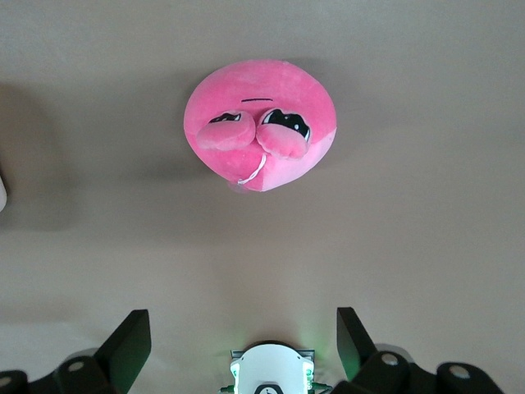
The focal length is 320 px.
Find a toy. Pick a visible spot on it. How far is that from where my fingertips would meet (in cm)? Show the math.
Where the fingertips would meet: at (243, 314), depth ≈ 16.4 cm
Toy: at (259, 116), depth ≈ 33.4 cm
Forward = object depth - fingertip depth = 33.4 - 16.4 = 17.0 cm
Right of the fingertips ≈ 0.6 cm
Down from the fingertips ≈ -14.5 cm
Total distance = √(forward² + right² + down²) = √(17.0² + 0.6² + (-14.5)²) = 22.4 cm
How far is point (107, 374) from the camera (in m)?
0.11
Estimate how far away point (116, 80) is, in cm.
45.3
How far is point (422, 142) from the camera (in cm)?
47.9
